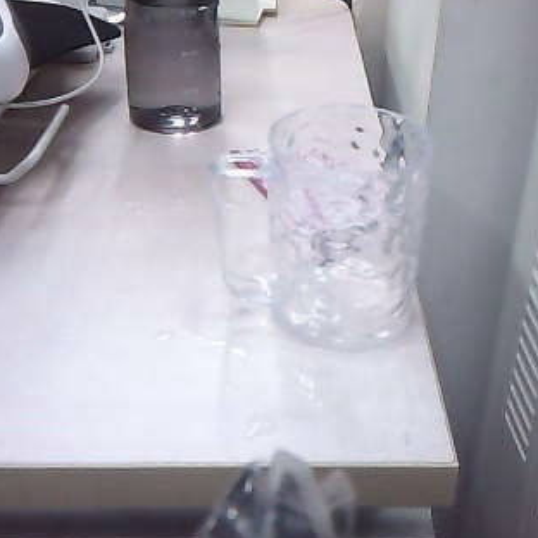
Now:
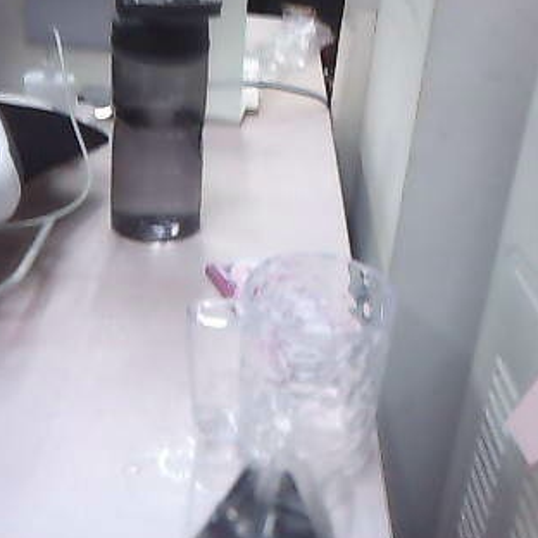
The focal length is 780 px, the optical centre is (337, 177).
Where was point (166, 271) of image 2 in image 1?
[189, 159]
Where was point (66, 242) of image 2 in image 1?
[83, 135]
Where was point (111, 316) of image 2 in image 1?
[133, 198]
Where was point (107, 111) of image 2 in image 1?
[120, 13]
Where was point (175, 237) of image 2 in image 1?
[196, 127]
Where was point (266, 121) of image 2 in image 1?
[285, 22]
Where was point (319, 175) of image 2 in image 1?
[344, 66]
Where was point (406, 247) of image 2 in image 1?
[439, 124]
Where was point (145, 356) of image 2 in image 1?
[171, 233]
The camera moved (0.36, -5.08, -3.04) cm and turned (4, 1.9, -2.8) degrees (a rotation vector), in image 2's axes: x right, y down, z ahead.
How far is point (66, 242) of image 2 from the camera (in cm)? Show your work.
Same point in image 1: (83, 135)
Lens distortion: small
Without the rotation = (83, 135) rotated by (-4, -1.9, 2.8) degrees = (56, 176)
Parallax in y = 176 - 242 = -66 px
Pixels from centre = 176 - 177 = -1 px
Depth = (focal length * move down - pixels from centre * move ahead) / parallax = (780 * (-5.08) - (-1) * (-3.04)) / (-66) = (-3962.4 - 3.04) / (-66) = -3965.44 / (-66) = 60.1 cm
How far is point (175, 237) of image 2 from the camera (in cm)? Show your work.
Same point in image 1: (196, 127)
Lens distortion: small
Without the rotation = (196, 127) rotated by (-4, -1.9, 2.8) degrees = (171, 174)
Parallax in y = 174 - 237 = -63 px
Pixels from centre = 174 - 177 = -3 px
Depth = (focal length * move down - pixels from centre * move ahead) / parallax = (780 * (-5.08) - (-3) * (-3.04)) / (-63) = (-3962.4 - 9.12) / (-63) = -3971.52 / (-63) = 63.0 cm
